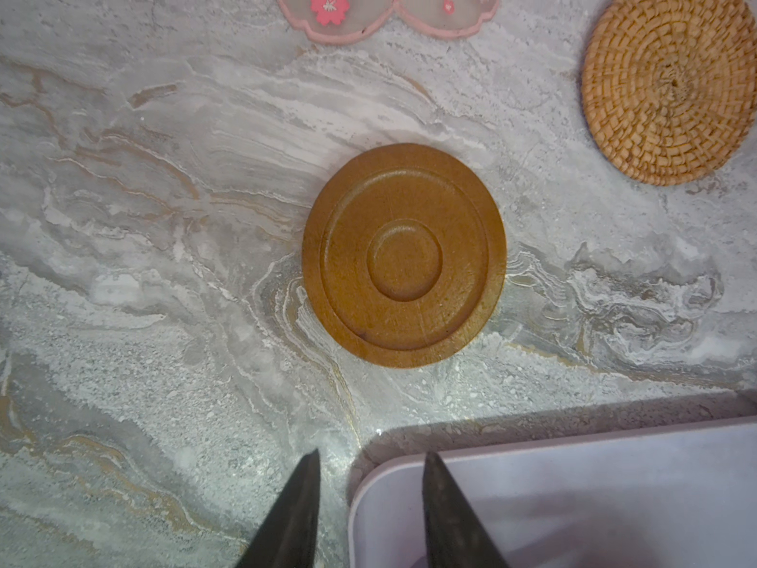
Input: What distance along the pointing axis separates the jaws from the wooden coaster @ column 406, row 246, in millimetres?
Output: About 103 mm along the axis.
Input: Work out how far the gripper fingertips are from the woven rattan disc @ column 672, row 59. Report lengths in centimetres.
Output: Estimated at 25.1 cm.
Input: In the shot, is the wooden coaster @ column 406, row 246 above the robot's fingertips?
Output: Yes.
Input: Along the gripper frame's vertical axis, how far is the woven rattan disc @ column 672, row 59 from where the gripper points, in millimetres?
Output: It's 111 mm up.
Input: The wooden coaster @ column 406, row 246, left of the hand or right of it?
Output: Right.
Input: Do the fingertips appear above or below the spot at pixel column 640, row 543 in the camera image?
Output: In the camera image, the fingertips are above the spot at pixel column 640, row 543.
